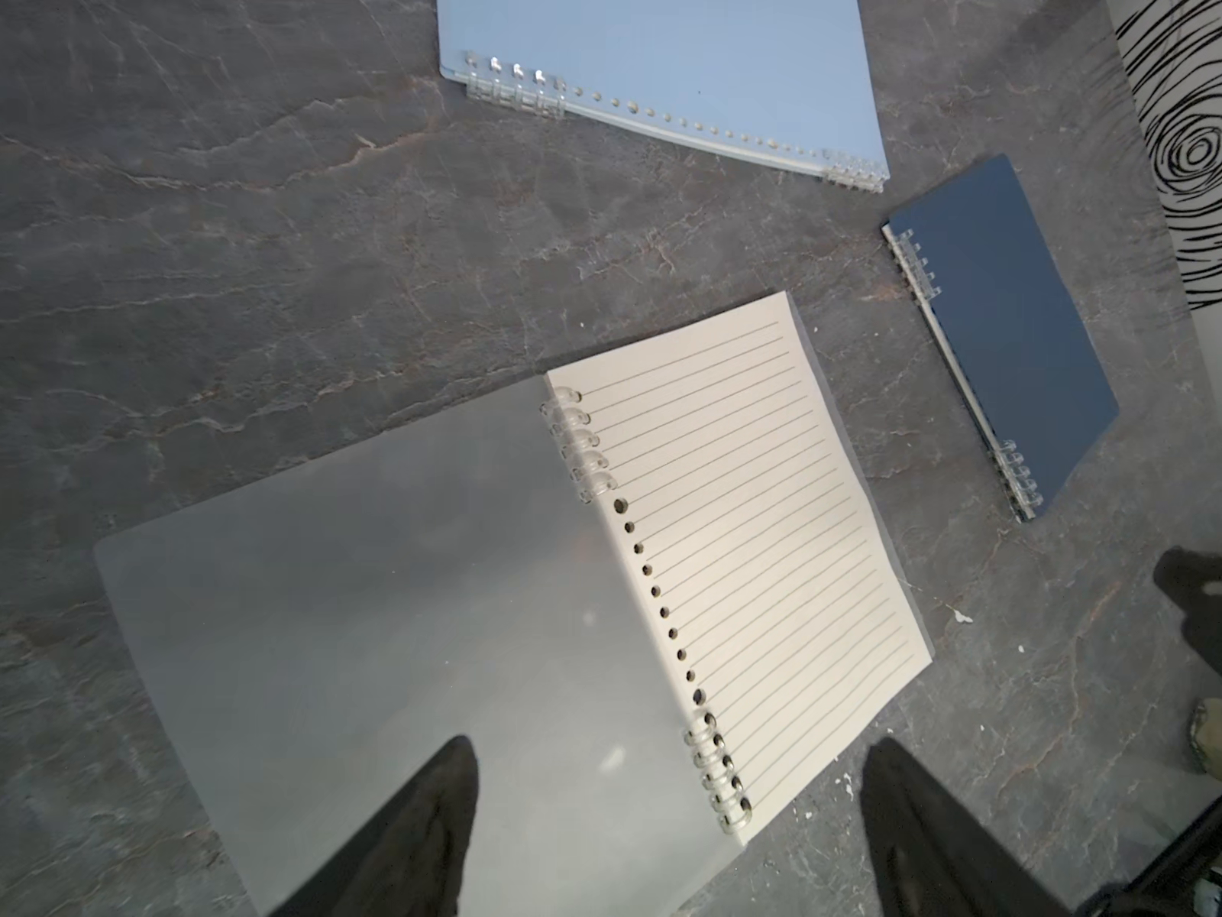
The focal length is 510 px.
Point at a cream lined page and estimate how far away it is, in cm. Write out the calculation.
Pixel: (778, 613)
Edges: (666, 333), (837, 754)
Apparent size = sqrt((837 - 666)^2 + (754 - 333)^2) = 454 px
True size: about 21.2 cm
Depth = focal length * true size / apparent size = 510 * 21.2 / 454 = 23.8 cm
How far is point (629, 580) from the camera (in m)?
0.225
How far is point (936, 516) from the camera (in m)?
0.312
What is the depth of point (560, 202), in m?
0.240
